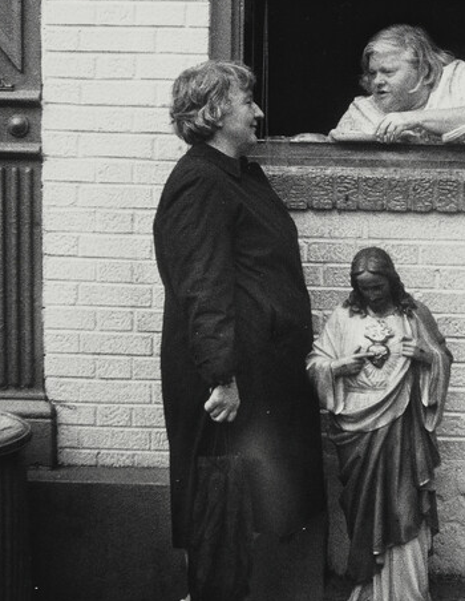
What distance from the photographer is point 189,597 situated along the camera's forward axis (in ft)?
14.2

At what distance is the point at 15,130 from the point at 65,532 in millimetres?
1585

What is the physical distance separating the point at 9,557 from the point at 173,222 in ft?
4.35

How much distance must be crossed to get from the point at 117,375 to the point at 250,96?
4.20ft

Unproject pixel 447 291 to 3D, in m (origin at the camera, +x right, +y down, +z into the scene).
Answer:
(0.84, -0.03, 4.47)

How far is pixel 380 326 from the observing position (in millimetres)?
4054

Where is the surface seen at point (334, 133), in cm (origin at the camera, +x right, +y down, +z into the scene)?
(41, -67, 457)

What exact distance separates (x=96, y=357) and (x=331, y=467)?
1.03 m

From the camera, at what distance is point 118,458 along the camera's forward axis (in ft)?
15.3

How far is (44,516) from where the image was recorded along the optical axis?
458 centimetres

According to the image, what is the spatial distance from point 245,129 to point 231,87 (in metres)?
0.16

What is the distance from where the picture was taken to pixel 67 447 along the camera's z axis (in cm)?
469

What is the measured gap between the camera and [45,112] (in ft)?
14.8

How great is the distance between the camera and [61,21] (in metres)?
4.44

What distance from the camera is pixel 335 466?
180 inches

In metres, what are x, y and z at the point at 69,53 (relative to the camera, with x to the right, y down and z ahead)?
(-0.63, -0.96, 4.46)

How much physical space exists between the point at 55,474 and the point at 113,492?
258mm

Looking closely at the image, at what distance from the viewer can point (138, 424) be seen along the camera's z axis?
4633 millimetres
